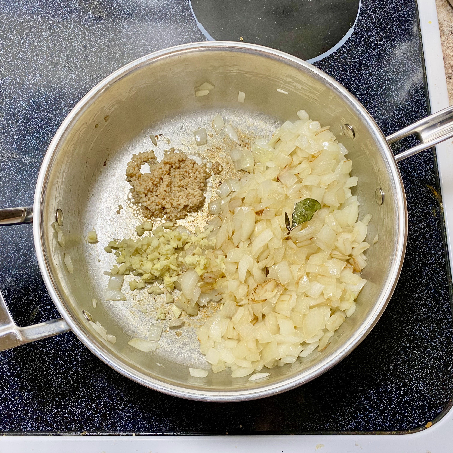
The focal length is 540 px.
<question>Camera-to-pot rim range, in centimeters? Digits only.</question>
<answer>36.6</answer>
<question>Which is the far one, the spot at pixel [444, 151] or the spot at pixel [273, 387]?</question>
<answer>spot at pixel [444, 151]</answer>
<question>Tell me the distance from the viewpoint to the translucent onion piece at [189, 282]. In centimeters, please. Digits only.</question>
<answer>41.6</answer>
